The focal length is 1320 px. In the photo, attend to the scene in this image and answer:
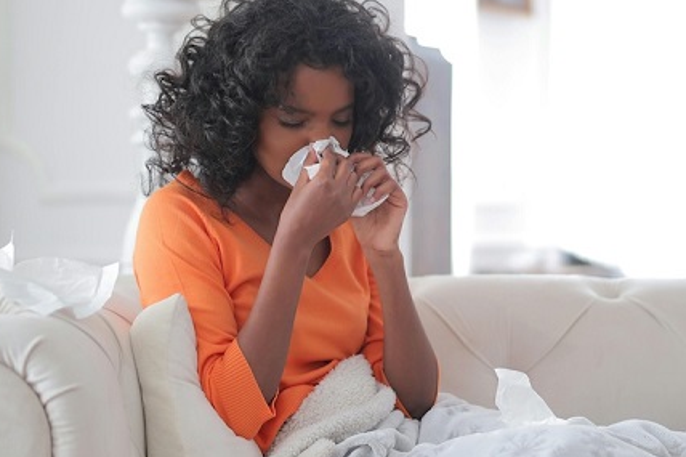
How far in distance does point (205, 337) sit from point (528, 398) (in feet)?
1.44

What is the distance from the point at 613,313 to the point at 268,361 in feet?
2.22

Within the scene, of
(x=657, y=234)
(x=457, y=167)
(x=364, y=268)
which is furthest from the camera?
(x=657, y=234)

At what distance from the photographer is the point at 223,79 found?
1767mm

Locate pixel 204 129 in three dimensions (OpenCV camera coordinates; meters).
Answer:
(-0.18, -0.13, 1.76)

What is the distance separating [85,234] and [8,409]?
170 centimetres

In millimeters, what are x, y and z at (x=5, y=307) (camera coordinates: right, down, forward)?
(-367, 86, 1458)

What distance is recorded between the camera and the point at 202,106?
179 cm

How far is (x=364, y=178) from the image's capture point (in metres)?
1.69

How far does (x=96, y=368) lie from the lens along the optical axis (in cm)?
138

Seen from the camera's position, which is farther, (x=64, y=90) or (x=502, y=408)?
(x=64, y=90)

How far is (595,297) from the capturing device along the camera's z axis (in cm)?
204

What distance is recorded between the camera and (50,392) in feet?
4.37

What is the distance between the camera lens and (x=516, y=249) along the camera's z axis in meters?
4.28

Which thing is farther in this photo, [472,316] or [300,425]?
[472,316]

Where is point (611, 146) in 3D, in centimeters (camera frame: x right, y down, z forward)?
(94, -29, 457)

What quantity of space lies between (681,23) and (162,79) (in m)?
3.56

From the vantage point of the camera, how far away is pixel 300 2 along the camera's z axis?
1.79m

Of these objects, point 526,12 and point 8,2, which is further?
point 526,12

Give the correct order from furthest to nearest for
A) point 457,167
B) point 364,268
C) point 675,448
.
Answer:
1. point 457,167
2. point 364,268
3. point 675,448

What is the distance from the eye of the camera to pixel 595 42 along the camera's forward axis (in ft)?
14.7

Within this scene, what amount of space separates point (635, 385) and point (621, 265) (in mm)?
2735

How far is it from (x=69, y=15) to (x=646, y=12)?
2.46m
